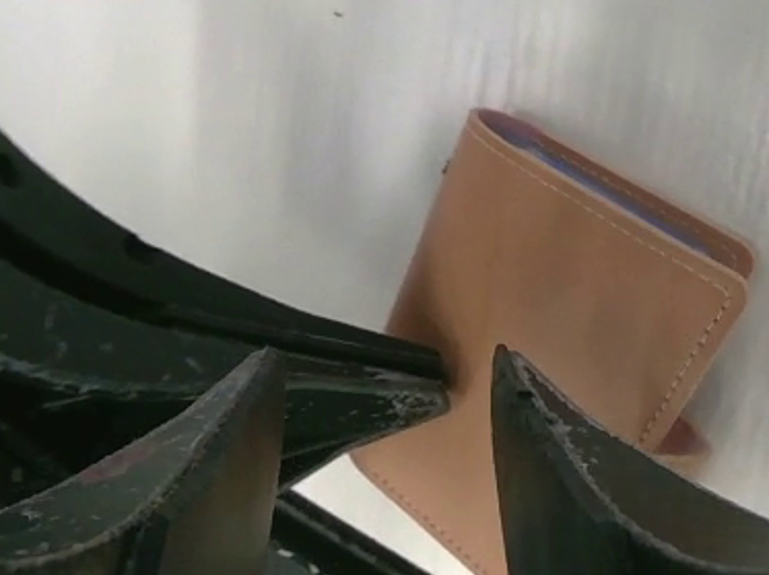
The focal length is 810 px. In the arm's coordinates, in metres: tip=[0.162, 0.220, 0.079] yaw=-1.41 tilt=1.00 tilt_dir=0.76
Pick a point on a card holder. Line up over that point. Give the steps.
Card holder: pixel (547, 256)
Spot straight below the gripper: (525, 331)
Offset right in the picture ~ 0.006 m
Offset up in the picture ~ 0.017 m
Picture right, in the arm's axes = (cos(yaw), sin(yaw)) = (cos(-1.41), sin(-1.41)) = (0.160, -0.987)
Picture up, in the arm's axes = (-sin(yaw), cos(yaw)) = (0.987, 0.160)
Move = offset right * picture right + offset up * picture up = 0.006 * (0.160, -0.987) + 0.017 * (0.987, 0.160) = (0.018, -0.003) m
Goal = tip + move = (0.162, 0.220) + (0.018, -0.003) = (0.180, 0.217) m
Length of the move = sqrt(0.018**2 + (-0.003)**2) = 0.018 m
Lined up before moving (within 0.02 m)? 0.018 < 0.02, so yes
